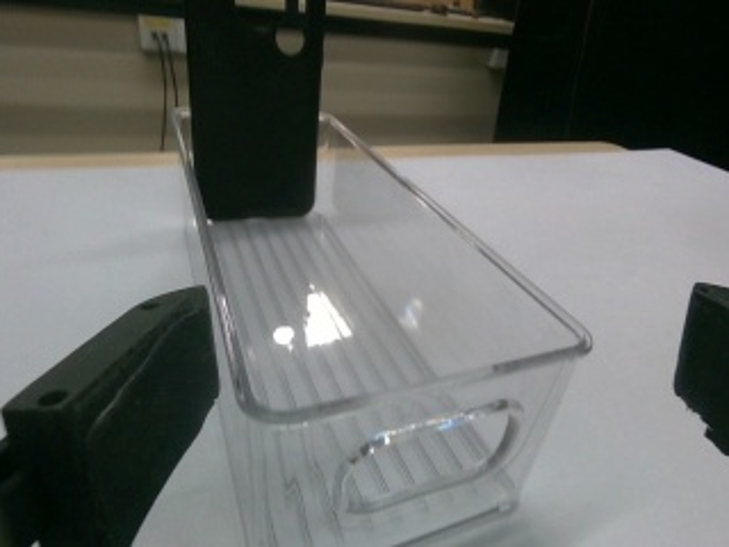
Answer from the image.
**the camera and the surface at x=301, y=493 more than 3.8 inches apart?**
yep

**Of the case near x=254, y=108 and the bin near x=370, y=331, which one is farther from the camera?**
The case lies farther out.

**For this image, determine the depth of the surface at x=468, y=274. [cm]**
The depth is 19.3 centimeters.

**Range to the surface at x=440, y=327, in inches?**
It's about 8.6 inches away.

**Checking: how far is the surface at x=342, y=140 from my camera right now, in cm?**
That's 30.4 centimeters.

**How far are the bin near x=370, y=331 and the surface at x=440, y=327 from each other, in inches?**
About 2.0 inches.

